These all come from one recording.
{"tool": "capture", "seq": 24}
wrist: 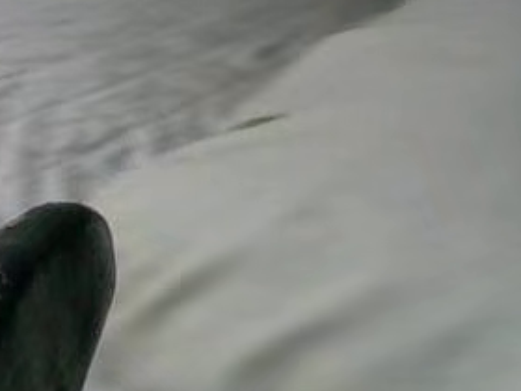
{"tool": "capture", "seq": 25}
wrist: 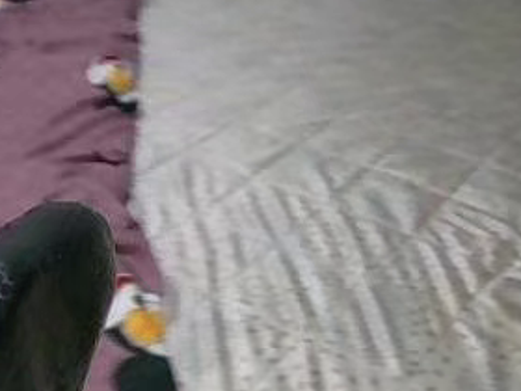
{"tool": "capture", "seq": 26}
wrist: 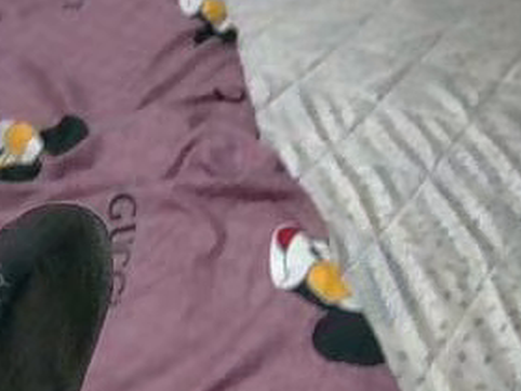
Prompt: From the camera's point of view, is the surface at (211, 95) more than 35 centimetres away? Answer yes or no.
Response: yes

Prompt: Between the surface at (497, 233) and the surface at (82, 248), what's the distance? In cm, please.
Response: 54.6 centimetres

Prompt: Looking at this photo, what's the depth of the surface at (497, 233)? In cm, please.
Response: 59.8 centimetres

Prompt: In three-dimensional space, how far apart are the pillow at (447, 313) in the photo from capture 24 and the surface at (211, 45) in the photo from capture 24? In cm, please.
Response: 66.0 centimetres

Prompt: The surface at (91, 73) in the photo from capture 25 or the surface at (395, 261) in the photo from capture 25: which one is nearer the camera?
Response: the surface at (395, 261) in the photo from capture 25

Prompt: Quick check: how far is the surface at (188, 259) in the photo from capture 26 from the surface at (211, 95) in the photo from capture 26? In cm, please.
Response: 21.9 centimetres

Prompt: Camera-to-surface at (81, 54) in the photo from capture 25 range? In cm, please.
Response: 97.0 centimetres

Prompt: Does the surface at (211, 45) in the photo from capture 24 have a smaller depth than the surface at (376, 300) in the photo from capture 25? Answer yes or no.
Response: no

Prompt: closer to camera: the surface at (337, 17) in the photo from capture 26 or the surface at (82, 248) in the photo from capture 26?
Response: the surface at (82, 248) in the photo from capture 26

